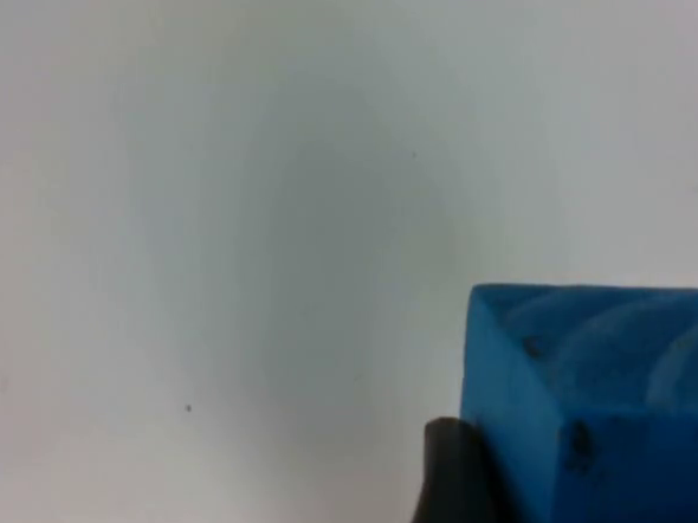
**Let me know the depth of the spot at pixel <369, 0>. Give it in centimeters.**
33.7 cm

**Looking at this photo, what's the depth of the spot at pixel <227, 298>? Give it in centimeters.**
31.4 cm

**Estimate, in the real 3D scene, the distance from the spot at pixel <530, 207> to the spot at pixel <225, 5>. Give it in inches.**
6.6 in

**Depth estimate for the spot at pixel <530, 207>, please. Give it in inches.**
12.7 in

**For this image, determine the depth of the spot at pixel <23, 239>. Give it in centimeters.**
31.7 cm

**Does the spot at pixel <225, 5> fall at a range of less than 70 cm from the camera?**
Yes

